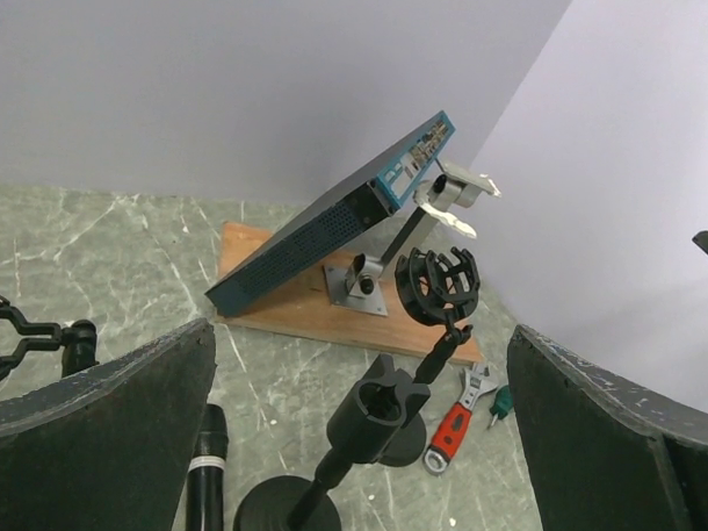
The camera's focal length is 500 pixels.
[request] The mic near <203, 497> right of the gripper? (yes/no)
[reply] No
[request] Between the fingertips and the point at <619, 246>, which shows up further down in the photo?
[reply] The fingertips
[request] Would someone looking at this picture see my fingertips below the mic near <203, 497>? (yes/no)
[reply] No
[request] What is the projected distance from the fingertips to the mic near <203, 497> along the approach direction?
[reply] 4.6 cm
